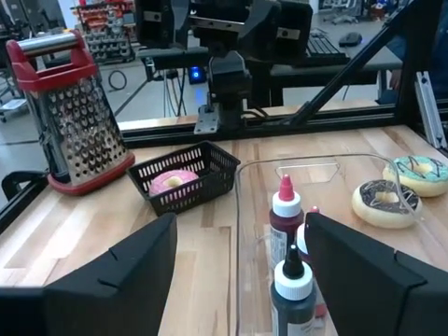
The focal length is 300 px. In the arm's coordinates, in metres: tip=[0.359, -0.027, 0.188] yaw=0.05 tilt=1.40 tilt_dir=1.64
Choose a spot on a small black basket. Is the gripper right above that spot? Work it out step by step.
Small black basket: at (211, 161)
Spot straight below the gripper: below the image
Error right in the image: about -0.042 m
Error up in the image: about 0.394 m
Image right, in the arm's axes = (cos(yaw), sin(yaw)) = (cos(0.05), sin(0.05)) = (0.999, 0.050)
Image up, in the arm's axes = (-sin(yaw), cos(yaw)) = (-0.050, 0.999)
Move = error right * image right + error up * image up = -0.042 * (0.999, 0.050) + 0.394 * (-0.050, 0.999) = (-0.062, 0.392) m
Goal = tip + move = (0.359, -0.027) + (-0.062, 0.392) = (0.297, 0.365) m
Length of the move = sqrt((-0.062)^2 + 0.392^2) = 0.397 m
Lined up (within 0.02 m)? 0.397 >= 0.02, so no
